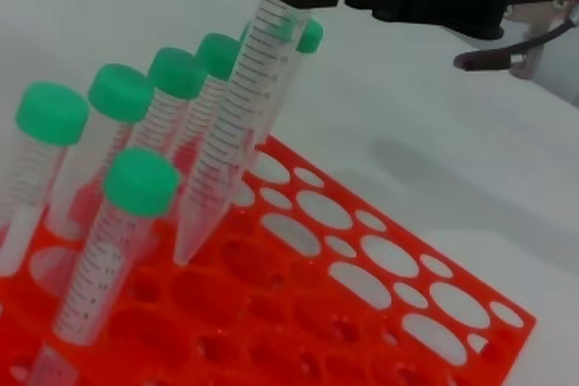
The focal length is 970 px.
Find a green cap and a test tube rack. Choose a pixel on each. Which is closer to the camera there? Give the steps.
Green cap: pixel (53, 111), depth: about 29.6 cm
Test tube rack: pixel (240, 361), depth: about 33.3 cm
Comparison: 29.6 < 33.3
Closer: green cap
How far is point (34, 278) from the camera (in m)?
0.328
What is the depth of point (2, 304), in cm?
31.5
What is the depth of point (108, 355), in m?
0.311
